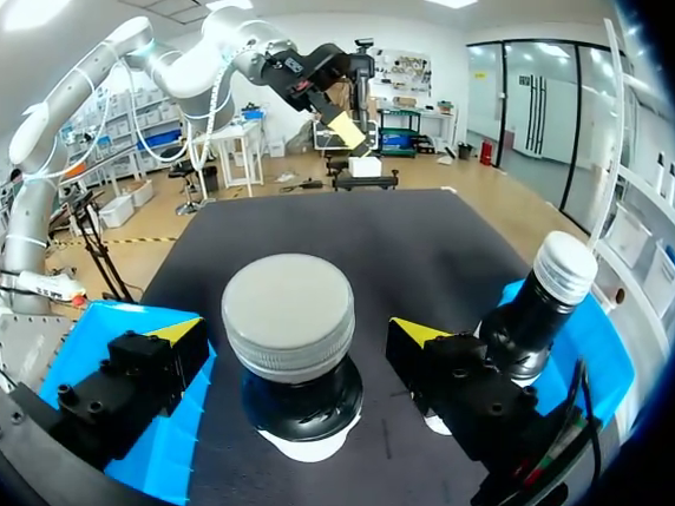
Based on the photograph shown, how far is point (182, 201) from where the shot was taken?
2342mm

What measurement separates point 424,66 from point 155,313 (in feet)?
15.727

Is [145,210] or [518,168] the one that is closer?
[145,210]

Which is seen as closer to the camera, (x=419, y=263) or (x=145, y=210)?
(x=419, y=263)

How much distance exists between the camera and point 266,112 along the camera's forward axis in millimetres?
3360

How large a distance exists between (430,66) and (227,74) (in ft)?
14.937

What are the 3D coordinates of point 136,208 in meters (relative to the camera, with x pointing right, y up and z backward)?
(-2.378, 0.502, -2.231)

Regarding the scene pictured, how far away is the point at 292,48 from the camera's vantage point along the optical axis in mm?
259

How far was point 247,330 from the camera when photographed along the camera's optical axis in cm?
5.9

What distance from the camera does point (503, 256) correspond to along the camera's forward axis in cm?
40.5

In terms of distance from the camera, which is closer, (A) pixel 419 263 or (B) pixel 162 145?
(A) pixel 419 263

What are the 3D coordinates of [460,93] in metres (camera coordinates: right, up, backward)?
(2.415, 2.878, -3.548)

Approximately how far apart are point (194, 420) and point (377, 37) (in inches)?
182.75

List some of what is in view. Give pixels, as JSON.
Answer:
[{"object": "back bottle", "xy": [541, 302]}]

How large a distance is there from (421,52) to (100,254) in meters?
4.942

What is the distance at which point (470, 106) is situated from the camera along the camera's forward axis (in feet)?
11.986

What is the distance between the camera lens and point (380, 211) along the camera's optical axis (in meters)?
0.536

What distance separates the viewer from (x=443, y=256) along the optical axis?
0.410 m
